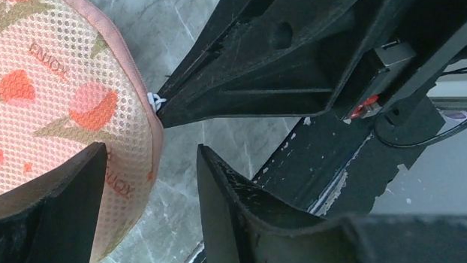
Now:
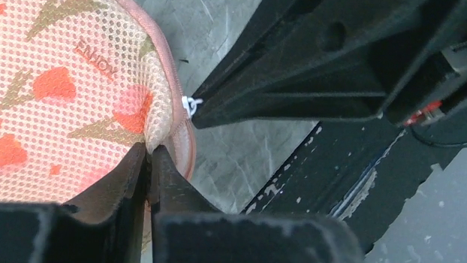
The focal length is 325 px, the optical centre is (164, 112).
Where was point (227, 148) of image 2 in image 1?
hidden
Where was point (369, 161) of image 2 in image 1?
[340, 163]
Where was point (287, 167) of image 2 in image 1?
[265, 170]
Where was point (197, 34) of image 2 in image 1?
[180, 53]
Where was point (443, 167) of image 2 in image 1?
[408, 167]
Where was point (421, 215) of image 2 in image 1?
[391, 211]
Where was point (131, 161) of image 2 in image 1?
on the gripper
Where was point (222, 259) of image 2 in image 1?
on the gripper
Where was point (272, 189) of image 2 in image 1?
hidden
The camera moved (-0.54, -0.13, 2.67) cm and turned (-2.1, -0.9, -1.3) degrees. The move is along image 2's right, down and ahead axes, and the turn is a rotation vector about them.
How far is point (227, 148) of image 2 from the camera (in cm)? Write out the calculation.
Same point in image 1: hidden, so can't triangulate
Depth: about 24.4 cm
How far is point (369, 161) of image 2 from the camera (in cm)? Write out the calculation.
Same point in image 1: (340, 163)
Lens distortion: small
Without the rotation = (340, 163) rotated by (2.1, 0.9, 1.3) degrees = (345, 155)
Disparity in x = 345 - 369 = -24 px
Pixels from centre = 345 - 164 = 181 px
Depth = (focal length * move right - pixels from centre * move ahead) / disparity = (325 * (-0.54) - 181 * 2.67) / (-24) = (-175.5 - 483.27) / (-24) = -658.77 / (-24) = 27.4 cm
